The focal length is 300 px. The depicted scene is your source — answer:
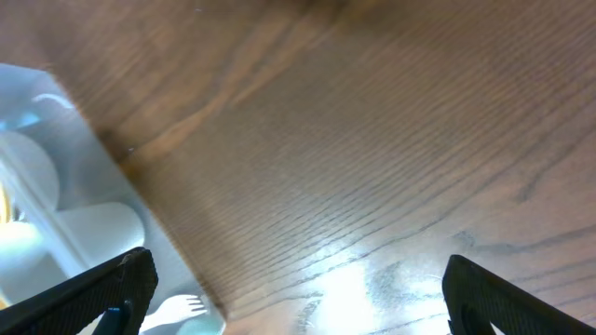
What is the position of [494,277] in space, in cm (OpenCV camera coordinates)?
(5.1, 2.8, 7.6)

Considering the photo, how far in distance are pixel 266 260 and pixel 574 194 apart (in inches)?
9.40

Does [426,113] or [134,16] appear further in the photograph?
[134,16]

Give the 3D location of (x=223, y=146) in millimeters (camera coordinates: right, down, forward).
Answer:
(-61, -17, 257)

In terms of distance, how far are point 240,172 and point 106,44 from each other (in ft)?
0.53

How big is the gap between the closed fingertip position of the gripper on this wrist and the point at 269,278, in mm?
192

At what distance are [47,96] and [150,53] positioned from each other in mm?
117

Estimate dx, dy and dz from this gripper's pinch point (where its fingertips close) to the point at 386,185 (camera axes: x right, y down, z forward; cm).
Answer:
(7.1, -2.0, 14.2)

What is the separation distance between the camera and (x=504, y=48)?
203 millimetres

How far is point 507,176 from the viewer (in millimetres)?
218

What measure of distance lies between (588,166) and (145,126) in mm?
342

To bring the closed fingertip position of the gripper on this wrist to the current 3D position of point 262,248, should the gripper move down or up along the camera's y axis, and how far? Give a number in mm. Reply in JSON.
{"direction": "down", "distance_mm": 39}

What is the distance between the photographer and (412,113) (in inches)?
8.76

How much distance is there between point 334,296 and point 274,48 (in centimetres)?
21.3

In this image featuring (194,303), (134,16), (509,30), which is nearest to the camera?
(509,30)

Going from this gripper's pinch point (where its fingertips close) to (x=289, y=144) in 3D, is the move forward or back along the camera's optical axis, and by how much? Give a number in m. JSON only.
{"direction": "forward", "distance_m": 0.150}

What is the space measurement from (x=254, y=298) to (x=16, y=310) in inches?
9.43

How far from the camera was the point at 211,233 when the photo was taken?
275 millimetres

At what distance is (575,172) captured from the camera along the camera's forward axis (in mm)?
209

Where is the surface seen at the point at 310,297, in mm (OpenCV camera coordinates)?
(14, 117, 268)

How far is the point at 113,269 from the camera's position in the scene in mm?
79

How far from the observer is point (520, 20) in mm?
198

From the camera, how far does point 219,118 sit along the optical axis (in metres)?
0.25

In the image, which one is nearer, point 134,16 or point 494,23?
point 494,23

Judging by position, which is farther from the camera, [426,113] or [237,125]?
[237,125]

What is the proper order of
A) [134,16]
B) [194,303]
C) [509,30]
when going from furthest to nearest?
1. [194,303]
2. [134,16]
3. [509,30]

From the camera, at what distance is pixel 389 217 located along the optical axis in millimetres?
241
